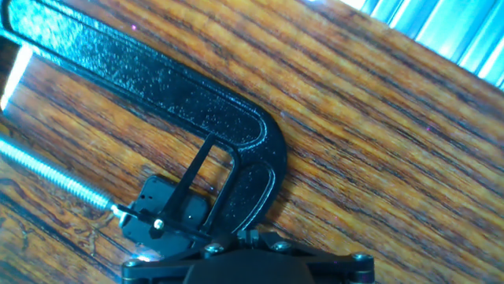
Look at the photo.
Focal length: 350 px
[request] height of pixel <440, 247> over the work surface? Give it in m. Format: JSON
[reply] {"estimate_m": 0.000}
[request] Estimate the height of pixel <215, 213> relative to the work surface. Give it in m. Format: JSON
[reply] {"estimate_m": 0.017}
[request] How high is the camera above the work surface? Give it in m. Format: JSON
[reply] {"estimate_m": 0.280}
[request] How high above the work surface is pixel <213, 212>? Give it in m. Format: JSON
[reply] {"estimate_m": 0.017}
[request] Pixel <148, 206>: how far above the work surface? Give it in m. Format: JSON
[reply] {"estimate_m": 0.024}
